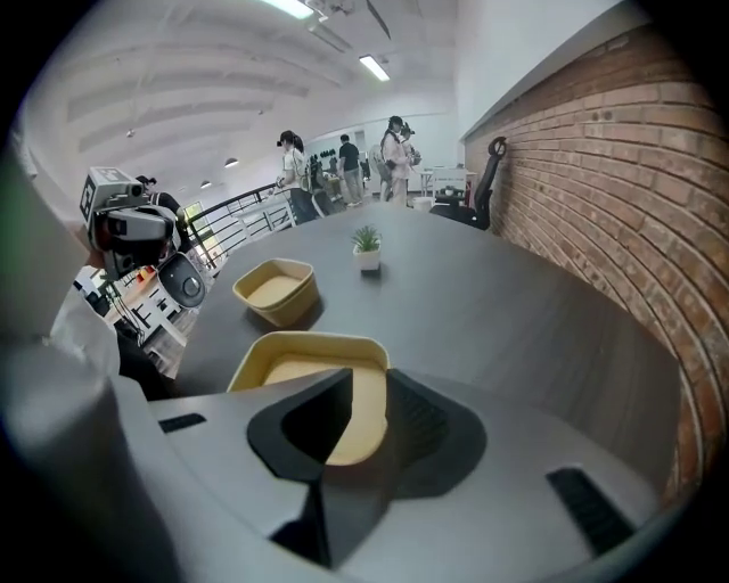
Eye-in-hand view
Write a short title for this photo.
Gripper's View of a Workshop Table
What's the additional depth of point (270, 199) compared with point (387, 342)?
Along the depth axis, point (270, 199) lies beyond point (387, 342) by 1.92 metres.
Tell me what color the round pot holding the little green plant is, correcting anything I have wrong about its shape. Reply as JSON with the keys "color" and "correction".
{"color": "white", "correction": "The pot is squarish, not round."}
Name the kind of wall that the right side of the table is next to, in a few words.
A brick wall
